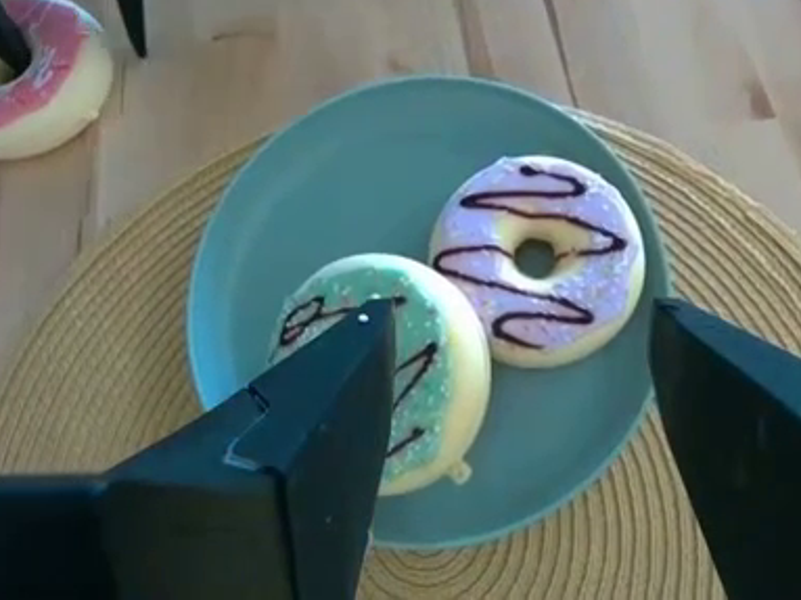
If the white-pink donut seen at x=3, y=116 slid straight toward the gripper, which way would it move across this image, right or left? right
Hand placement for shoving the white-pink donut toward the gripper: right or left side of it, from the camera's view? left
